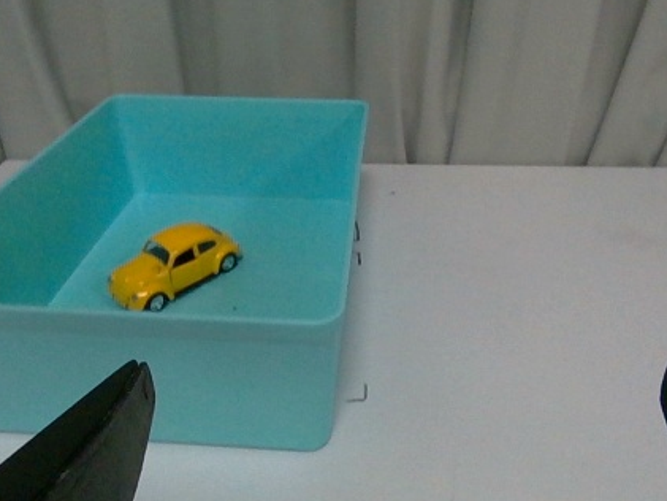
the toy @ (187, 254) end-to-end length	9.6 centimetres
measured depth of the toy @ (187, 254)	47.8 centimetres
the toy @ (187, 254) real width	4.8 centimetres
